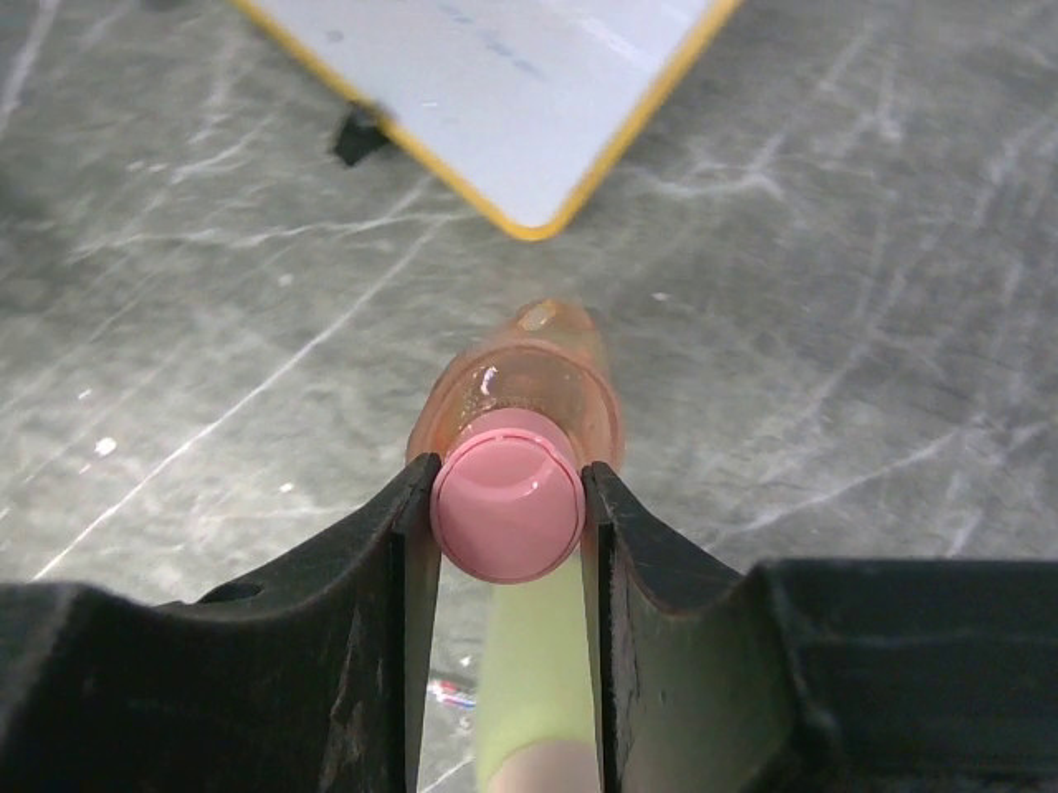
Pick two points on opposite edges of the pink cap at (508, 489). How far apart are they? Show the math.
Physical size ≈ 3.5 cm
Endpoints: (508, 408), (508, 582)
Size in pixels = 582 − 408 = 174 px
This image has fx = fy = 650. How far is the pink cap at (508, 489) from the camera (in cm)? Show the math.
Depth = focal length × physical size ÷ size in pixels = 650 × 3.5 ÷ 174 = 13.1 cm
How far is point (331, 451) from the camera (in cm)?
34.0
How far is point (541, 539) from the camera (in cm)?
12.8
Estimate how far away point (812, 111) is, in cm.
32.2
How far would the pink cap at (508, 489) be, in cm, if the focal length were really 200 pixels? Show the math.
Depth = focal length × physical size ÷ size in pixels = 200 × 3.5 ÷ 174 = 4.0 cm
